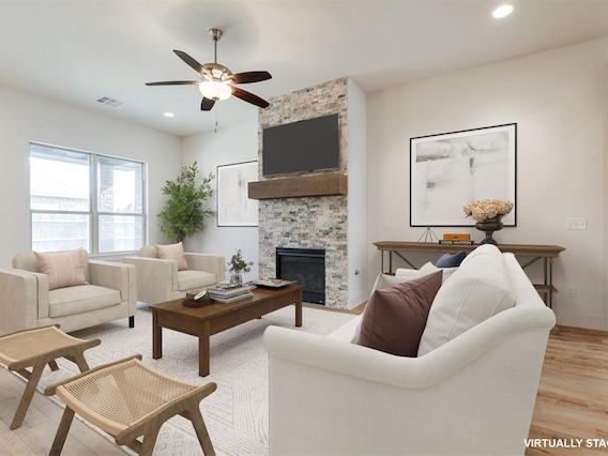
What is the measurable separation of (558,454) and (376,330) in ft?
4.01

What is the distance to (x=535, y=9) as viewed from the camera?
2727mm

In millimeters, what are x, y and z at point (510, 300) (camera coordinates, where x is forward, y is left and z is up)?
(984, -643, -225)

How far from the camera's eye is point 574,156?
10.8 feet

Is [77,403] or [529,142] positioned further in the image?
[529,142]

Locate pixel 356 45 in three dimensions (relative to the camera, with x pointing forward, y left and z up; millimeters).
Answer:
(3273, -549, 1886)

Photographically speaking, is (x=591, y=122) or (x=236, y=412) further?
(x=591, y=122)

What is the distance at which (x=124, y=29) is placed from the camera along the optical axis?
300 centimetres

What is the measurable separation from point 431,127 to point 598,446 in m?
3.42

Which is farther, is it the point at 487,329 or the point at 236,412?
the point at 236,412

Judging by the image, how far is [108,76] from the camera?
3.95 m

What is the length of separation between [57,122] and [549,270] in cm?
662

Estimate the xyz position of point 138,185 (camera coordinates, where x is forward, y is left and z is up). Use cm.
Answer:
(591, 307, 79)

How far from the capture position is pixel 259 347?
273 centimetres

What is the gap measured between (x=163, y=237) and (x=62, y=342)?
4.45 meters

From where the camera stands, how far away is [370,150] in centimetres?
446

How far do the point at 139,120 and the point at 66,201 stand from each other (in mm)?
1782

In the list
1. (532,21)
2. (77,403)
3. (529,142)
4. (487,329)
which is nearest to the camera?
(487,329)

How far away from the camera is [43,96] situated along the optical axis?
178 inches

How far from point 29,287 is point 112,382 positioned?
172 centimetres

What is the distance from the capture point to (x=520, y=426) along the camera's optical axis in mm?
897

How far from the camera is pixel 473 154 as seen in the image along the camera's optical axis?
374 cm

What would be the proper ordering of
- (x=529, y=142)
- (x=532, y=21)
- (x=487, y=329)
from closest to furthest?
1. (x=487, y=329)
2. (x=532, y=21)
3. (x=529, y=142)
